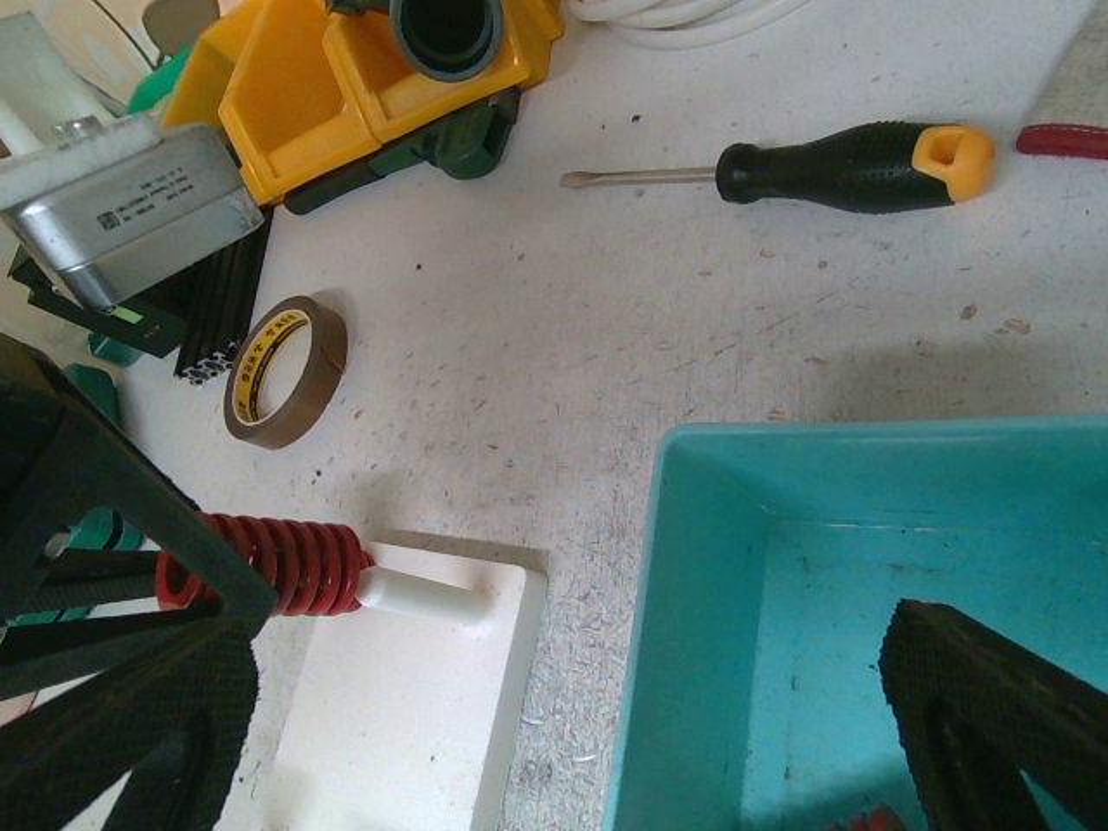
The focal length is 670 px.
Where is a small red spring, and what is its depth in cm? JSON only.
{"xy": [314, 561], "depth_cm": 20.3}
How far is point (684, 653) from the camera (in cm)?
18.1
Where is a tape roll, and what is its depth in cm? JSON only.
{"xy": [295, 319], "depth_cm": 44.0}
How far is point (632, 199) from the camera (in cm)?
32.2
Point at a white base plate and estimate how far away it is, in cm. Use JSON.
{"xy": [399, 743], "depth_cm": 26.6}
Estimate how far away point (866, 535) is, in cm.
20.8
